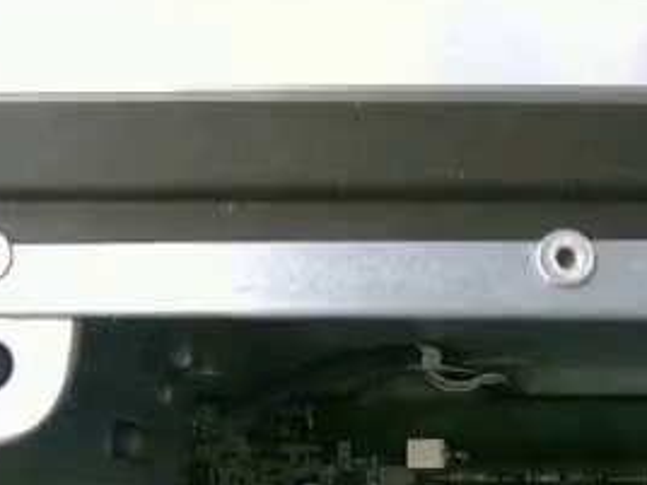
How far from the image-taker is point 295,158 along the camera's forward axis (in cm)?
8.4

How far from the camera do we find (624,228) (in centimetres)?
8.1

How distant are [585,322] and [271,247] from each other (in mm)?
28

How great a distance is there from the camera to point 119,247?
0.084m

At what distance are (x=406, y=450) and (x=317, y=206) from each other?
0.489 ft

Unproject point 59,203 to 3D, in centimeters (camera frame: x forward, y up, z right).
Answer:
(8.6, 0.3, -2.3)

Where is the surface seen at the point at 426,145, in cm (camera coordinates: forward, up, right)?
(8.4, 0.8, 0.9)

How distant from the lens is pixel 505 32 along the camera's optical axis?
10.83 inches

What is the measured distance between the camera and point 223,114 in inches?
3.39

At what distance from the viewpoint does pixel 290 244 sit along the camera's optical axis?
8.3cm

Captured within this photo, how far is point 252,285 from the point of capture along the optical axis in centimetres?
8.2

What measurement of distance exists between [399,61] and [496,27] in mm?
29

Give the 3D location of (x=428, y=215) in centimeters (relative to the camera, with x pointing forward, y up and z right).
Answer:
(8.3, 0.2, 0.9)

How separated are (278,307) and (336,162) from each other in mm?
13

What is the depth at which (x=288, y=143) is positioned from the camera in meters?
0.085

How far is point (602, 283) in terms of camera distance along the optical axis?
0.264ft

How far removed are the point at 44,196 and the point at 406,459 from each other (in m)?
0.153
